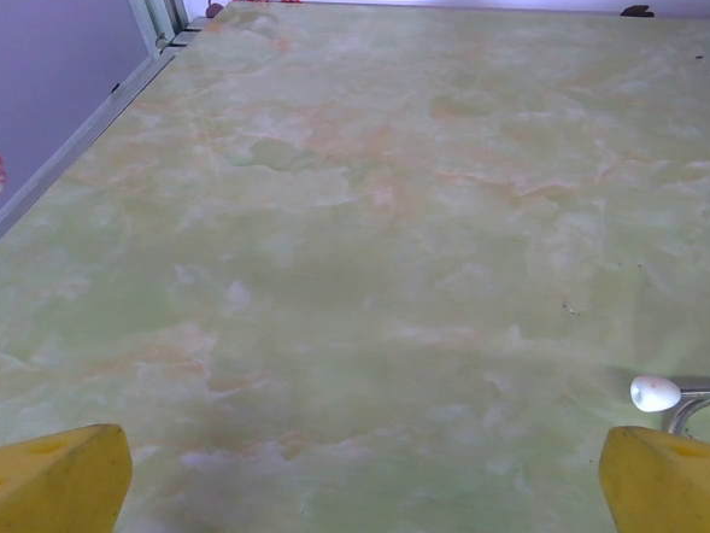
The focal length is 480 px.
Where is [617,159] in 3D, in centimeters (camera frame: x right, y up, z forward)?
(14.1, 5.7, 25.2)

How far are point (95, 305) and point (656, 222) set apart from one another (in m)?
0.26

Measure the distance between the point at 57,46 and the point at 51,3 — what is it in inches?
1.11

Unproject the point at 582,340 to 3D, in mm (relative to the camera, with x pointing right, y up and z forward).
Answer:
(88, -29, 181)

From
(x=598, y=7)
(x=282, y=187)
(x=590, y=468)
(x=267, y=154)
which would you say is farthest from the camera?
(x=598, y=7)

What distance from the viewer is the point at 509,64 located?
0.33 m

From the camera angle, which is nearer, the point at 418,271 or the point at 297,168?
the point at 418,271

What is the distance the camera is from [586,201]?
0.23 m

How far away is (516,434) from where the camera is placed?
6.24 inches

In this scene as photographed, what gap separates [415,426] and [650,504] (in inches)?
3.55

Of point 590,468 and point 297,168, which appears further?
point 297,168

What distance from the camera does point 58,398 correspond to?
17.6 cm

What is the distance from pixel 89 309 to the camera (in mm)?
203

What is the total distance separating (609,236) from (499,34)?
8.47 inches

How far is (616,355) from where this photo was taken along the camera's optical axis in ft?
0.58

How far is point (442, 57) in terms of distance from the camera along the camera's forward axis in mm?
337

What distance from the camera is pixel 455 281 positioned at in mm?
203

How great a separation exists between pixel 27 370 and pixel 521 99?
0.30 m

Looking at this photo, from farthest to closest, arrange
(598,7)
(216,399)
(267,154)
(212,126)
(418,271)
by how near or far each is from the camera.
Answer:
(598,7), (212,126), (267,154), (418,271), (216,399)

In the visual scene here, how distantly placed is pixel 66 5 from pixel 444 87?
287 millimetres

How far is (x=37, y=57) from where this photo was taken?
33.4cm

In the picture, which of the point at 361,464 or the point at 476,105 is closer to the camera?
the point at 361,464

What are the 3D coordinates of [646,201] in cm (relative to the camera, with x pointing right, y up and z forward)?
(14.3, 3.2, 22.9)
